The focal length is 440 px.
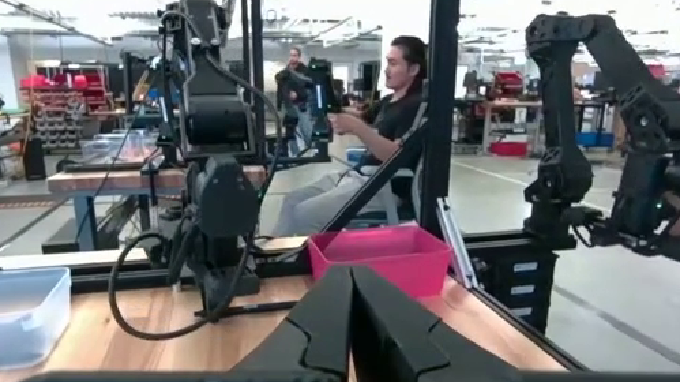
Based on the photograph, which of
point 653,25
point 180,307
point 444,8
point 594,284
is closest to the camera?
point 180,307

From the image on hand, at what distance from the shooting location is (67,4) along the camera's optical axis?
4400 millimetres

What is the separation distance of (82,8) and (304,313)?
544.7 cm

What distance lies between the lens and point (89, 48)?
4639mm

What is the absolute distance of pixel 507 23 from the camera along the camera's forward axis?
4.982 meters

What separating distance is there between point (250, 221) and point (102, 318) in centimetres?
25.7

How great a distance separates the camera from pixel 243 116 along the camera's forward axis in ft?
1.786

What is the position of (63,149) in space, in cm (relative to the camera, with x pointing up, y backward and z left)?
(46.0, -468.6, 304.5)

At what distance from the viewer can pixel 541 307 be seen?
2.685 feet

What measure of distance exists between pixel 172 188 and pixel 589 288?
2415 mm

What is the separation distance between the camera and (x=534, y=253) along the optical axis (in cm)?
79.8

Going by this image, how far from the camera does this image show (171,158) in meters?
1.685

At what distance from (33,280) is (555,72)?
0.831m

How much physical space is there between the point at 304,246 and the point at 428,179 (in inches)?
9.00

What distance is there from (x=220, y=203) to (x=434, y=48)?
0.409 m

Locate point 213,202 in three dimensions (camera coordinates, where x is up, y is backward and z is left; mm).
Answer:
(-13, -476, 139)

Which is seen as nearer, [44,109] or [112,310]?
[112,310]

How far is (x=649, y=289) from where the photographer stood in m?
2.644

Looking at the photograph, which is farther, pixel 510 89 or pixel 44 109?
pixel 510 89

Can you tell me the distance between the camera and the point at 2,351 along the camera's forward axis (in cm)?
43.6

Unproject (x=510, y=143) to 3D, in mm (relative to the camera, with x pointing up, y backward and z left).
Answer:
(557, -5411, -2024)

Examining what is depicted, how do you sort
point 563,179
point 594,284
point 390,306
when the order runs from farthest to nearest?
point 594,284, point 563,179, point 390,306

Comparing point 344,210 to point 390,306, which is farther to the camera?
point 344,210
